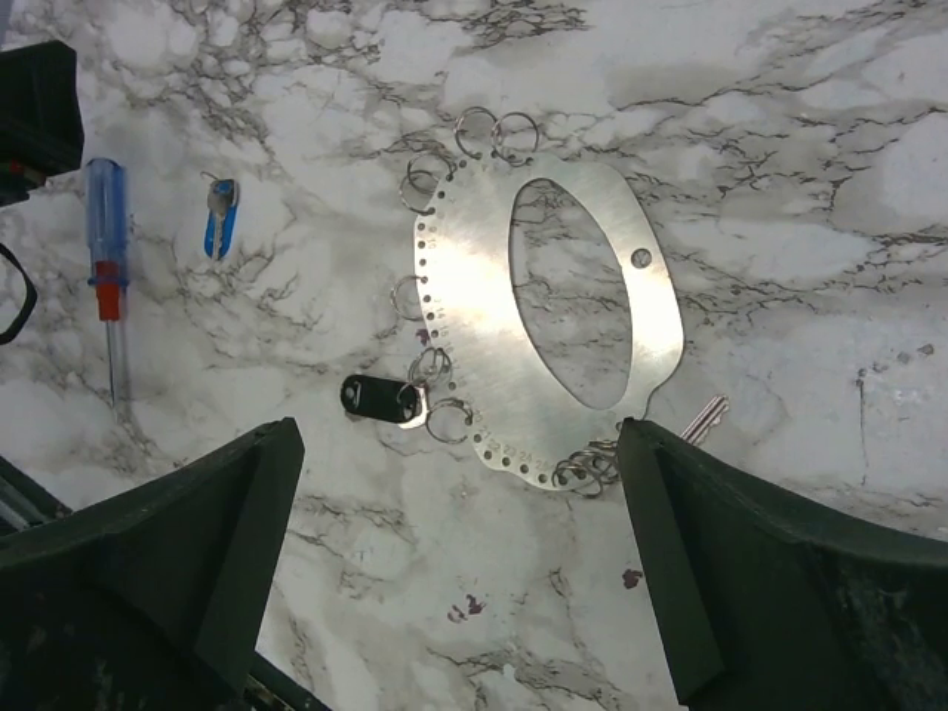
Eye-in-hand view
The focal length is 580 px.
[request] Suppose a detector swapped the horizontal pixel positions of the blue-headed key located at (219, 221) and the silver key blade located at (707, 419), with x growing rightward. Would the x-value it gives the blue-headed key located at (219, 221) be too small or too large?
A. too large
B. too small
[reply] A.
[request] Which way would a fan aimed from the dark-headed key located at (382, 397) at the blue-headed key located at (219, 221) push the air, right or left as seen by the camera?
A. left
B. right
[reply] A.
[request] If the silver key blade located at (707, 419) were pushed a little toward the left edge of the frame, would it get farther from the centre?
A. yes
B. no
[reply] B.
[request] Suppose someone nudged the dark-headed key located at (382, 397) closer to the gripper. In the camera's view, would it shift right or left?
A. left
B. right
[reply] B.
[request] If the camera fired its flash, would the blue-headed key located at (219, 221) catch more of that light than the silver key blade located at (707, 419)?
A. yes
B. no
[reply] B.
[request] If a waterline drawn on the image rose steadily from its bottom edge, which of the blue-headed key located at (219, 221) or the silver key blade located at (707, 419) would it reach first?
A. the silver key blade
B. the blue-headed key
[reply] A.
